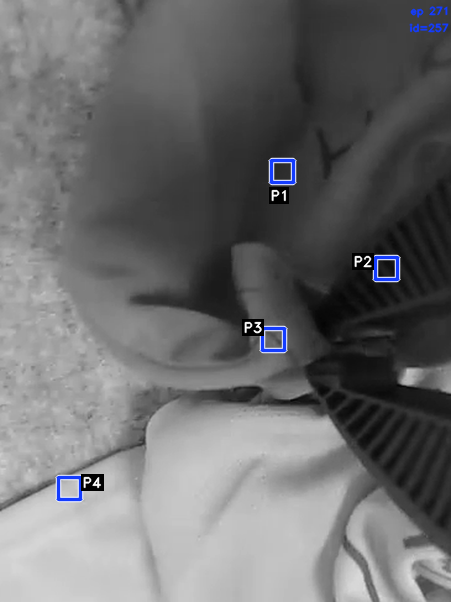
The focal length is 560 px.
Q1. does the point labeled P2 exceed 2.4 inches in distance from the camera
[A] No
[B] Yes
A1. B

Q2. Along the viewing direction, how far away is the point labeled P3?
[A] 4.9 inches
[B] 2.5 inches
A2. A

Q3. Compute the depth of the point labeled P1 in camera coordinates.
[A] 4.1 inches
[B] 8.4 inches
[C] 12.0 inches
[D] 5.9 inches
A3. D

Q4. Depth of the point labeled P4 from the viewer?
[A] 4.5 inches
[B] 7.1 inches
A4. B

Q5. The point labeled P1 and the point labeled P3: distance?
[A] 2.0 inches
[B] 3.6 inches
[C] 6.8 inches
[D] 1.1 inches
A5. A

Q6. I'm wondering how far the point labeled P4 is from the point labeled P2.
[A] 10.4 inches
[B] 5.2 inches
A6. B

